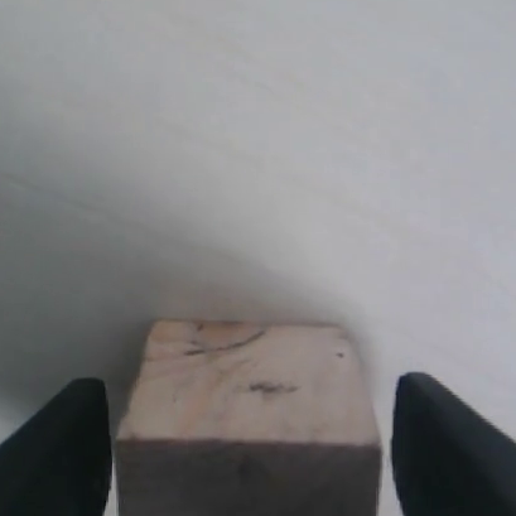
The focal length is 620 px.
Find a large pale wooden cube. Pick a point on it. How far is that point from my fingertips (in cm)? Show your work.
Where the fingertips would meet: at (251, 424), depth ≈ 12.0 cm
Large pale wooden cube: at (247, 459), depth ≈ 9.1 cm
Ahead = object depth - fingertip depth = 9.1 - 12.0 = -2.9 cm
Right of the fingertips ≈ -0.1 cm
Down from the fingertips ≈ -0.3 cm
Straight-line distance = sqrt(ahead^2 + right^2 + down^2) = sqrt((-2.9)^2 + (-0.1)^2 + (-0.3)^2) = 2.9 cm
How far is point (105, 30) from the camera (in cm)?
11.2
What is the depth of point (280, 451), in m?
0.091
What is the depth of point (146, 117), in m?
0.117
